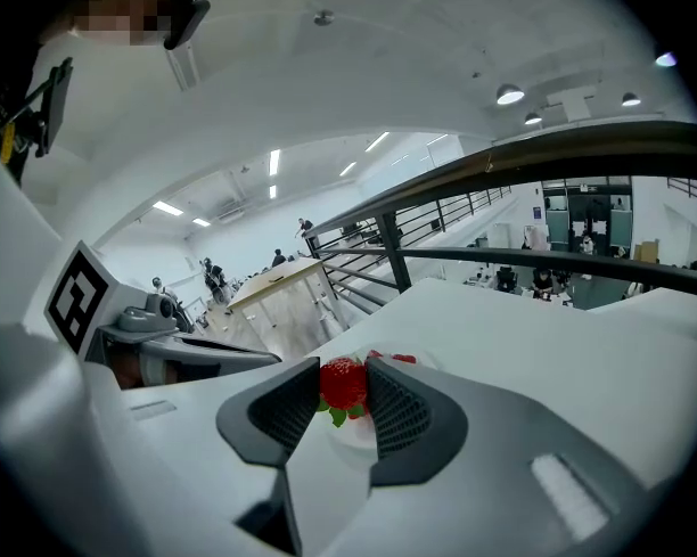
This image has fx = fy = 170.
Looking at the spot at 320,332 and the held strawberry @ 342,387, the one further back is the spot at 320,332.
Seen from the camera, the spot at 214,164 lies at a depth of 1.42 metres.
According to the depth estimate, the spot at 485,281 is 4.05 metres from the camera.
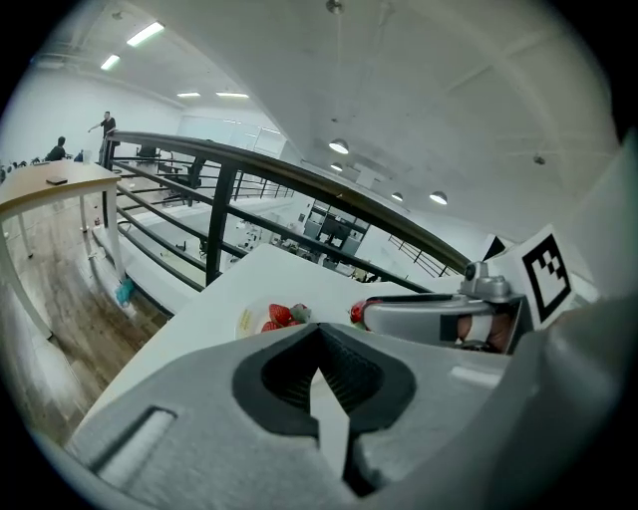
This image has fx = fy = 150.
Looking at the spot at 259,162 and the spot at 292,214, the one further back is the spot at 292,214.
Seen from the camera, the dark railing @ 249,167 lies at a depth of 0.47 metres.
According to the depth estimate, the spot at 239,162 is 0.46 metres from the camera.
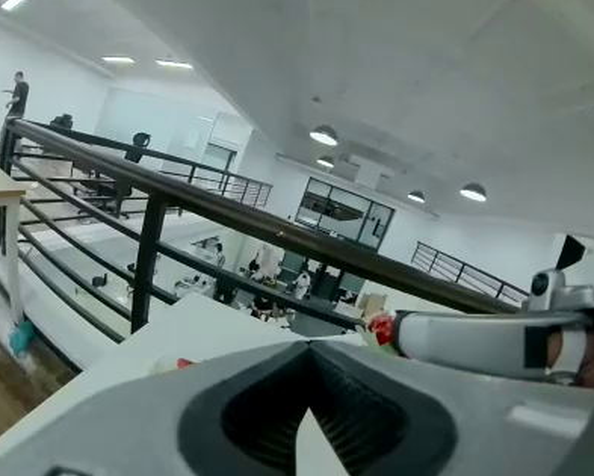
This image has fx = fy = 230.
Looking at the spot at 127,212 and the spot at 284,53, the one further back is the spot at 284,53.
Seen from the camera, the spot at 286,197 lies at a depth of 7.92 metres.
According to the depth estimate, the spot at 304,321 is 4.92 metres from the camera.
